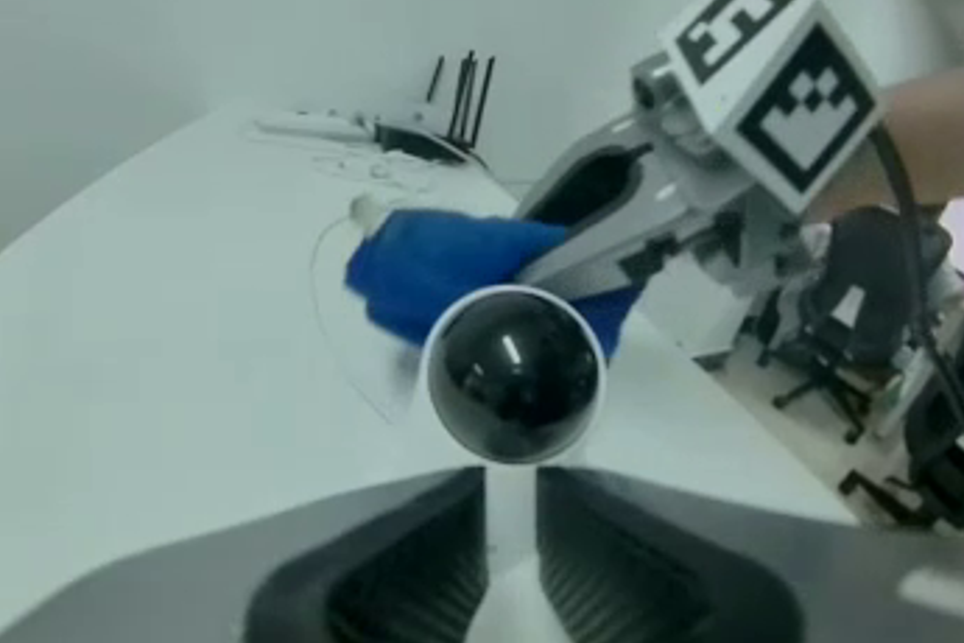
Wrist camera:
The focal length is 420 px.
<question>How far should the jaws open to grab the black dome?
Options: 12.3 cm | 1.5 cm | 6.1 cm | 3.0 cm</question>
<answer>6.1 cm</answer>
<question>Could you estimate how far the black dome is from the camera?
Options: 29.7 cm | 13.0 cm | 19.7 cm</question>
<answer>13.0 cm</answer>
